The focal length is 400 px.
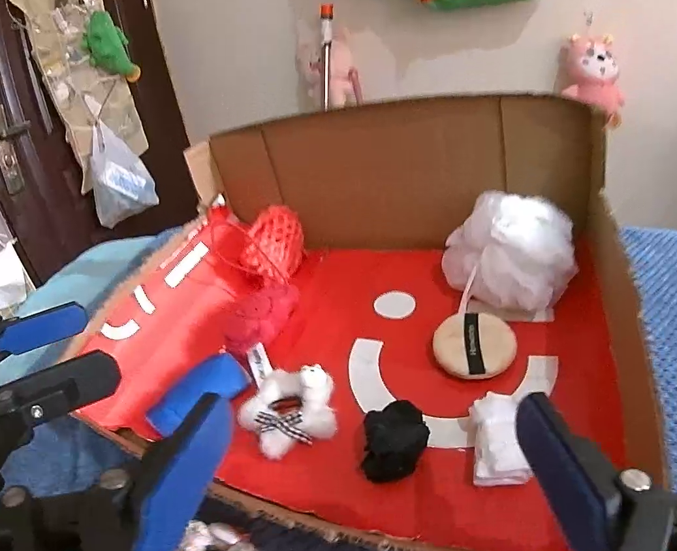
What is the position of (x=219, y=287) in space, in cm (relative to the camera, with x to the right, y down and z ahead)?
(-10.9, 1.1, 35.4)

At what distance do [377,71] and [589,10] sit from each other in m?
0.626

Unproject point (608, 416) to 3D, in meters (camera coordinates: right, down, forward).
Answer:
(0.132, 0.069, 0.156)

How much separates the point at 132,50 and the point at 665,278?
1535 millimetres

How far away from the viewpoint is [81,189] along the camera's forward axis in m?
1.020

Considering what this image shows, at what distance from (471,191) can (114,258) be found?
53.6cm

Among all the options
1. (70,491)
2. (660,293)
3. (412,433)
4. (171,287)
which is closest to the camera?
(412,433)

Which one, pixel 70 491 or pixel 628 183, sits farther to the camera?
pixel 628 183

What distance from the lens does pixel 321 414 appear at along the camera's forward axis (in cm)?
21.4

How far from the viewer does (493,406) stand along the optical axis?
0.600 feet

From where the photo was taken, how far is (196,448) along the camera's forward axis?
8.8 cm

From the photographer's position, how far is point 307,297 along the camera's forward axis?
333mm

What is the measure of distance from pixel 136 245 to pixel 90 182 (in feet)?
2.152

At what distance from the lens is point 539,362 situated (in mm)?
221

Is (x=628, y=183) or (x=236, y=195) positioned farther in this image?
(x=628, y=183)

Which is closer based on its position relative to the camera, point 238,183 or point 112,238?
point 238,183

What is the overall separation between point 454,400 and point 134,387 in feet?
0.756

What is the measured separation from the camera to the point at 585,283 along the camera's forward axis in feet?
0.795

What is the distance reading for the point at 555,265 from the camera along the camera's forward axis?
9.08 inches

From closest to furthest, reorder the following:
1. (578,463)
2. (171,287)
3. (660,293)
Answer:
(578,463)
(660,293)
(171,287)

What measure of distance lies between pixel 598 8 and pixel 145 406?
1194mm

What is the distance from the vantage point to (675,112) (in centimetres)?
73.8

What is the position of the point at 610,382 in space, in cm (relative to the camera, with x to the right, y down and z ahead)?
(14.1, 5.5, 16.9)
